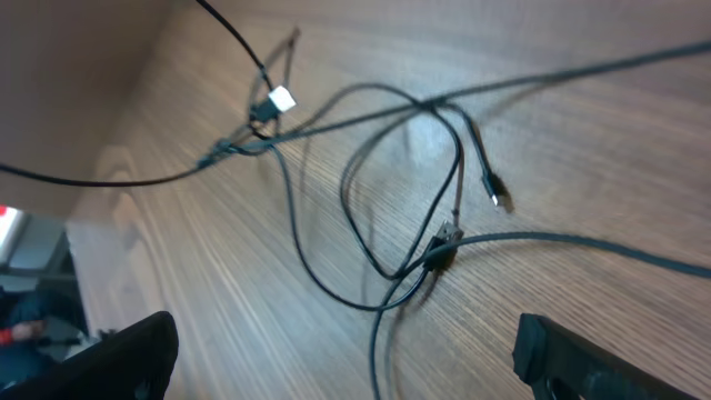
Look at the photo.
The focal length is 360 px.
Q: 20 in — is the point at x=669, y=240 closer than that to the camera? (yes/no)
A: Yes
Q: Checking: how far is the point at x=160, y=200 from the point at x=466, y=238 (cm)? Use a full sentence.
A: Between the point at x=160, y=200 and the point at x=466, y=238, the distance is 45.2 cm.
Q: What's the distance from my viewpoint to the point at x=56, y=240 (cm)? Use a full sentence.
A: The distance from the camera to the point at x=56, y=240 is 195.8 cm.
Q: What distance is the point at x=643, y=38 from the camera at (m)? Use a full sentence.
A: The range from the camera to the point at x=643, y=38 is 0.203 m.
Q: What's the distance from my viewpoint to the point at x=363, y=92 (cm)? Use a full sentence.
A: The point at x=363, y=92 has a depth from the camera of 32.5 cm.
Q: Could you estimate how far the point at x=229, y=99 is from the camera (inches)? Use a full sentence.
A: Looking through the camera, the point at x=229, y=99 is about 18.5 in away.
